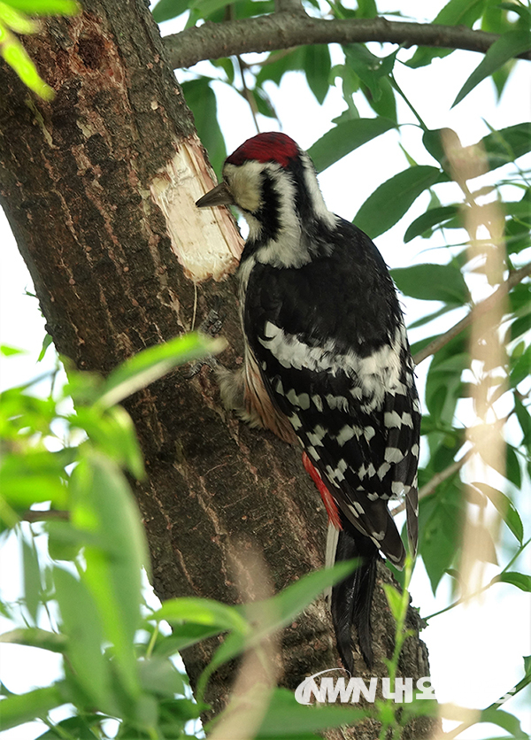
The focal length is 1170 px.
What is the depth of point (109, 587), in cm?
40.8
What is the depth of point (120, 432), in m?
0.417
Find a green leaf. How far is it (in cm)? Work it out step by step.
Position in the image: (111, 555)
Edges: (96, 454), (134, 695)
Apparent size = √((134 - 96)² + (695 - 454)²) = 244 px
True size ≈ 8.5 cm
Distance from the camera = focal length × true size / apparent size = 1170 × 8.5 / 244 = 40.8 cm
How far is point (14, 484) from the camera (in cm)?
40.9
